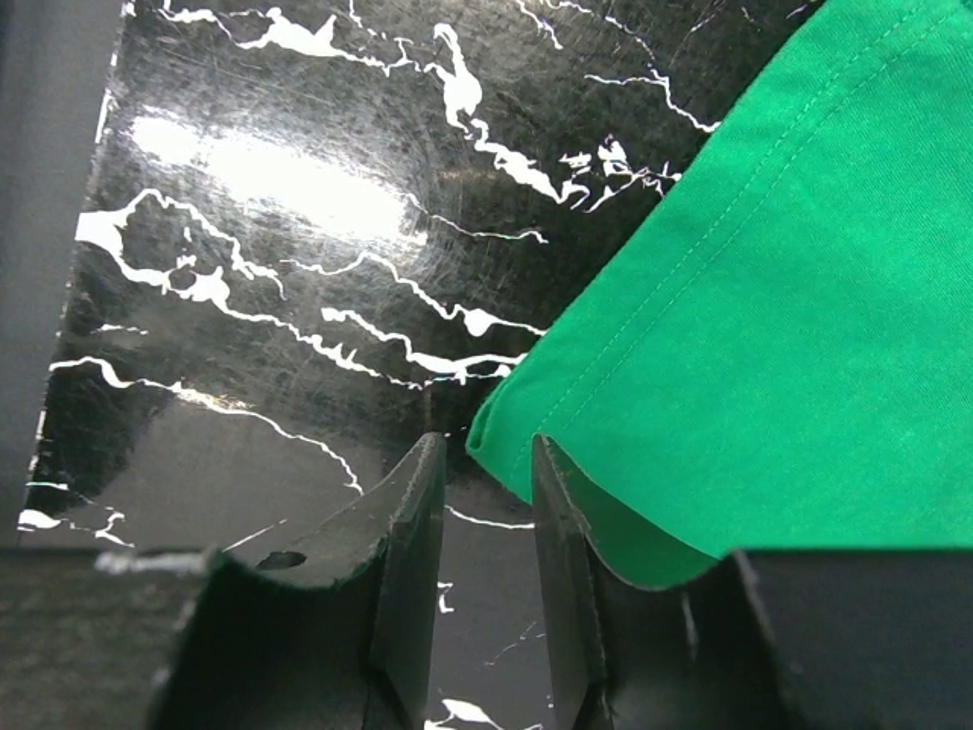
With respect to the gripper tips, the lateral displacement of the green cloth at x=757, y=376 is 76 millimetres to the right.
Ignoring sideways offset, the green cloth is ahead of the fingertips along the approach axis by 24 millimetres.
